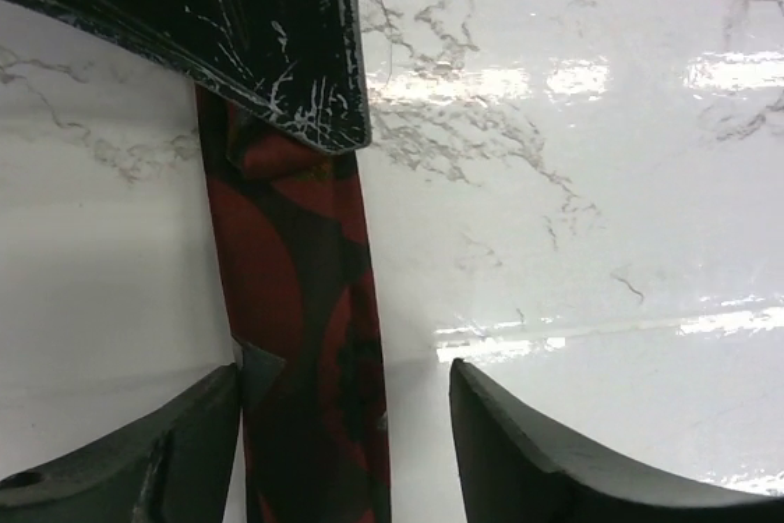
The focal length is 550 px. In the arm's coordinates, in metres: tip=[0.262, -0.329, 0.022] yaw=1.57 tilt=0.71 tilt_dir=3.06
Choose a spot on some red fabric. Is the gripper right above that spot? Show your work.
Red fabric: at (288, 201)
Spot straight below the gripper: (343, 374)
Error right in the image ≈ -0.014 m
Error up in the image ≈ 0.047 m
Image right, in the arm's axes = (cos(yaw), sin(yaw)) = (cos(1.57), sin(1.57)) = (0.001, 1.000)
Image up, in the arm's axes = (-sin(yaw), cos(yaw)) = (-1.000, 0.001)
Move = error right × image right + error up × image up = -0.014 × (0.001, 1.000) + 0.047 × (-1.000, 0.001) = (-0.047, -0.014) m
Target = tip + move = (0.262, -0.329) + (-0.047, -0.014) = (0.215, -0.343) m
Distance to move = √((-0.047)² + (-0.014)²) = 0.049 m
Lined up (within 0.02 m)? 0.049 ≥ 0.02, so no
